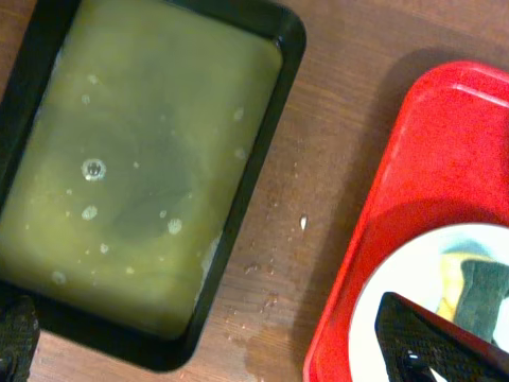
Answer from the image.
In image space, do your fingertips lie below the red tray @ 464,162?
yes
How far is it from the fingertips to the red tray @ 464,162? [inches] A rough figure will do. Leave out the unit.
11
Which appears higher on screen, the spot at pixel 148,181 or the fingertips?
the spot at pixel 148,181
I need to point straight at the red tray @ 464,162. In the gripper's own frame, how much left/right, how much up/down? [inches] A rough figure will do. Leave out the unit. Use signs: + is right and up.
(8, -1)
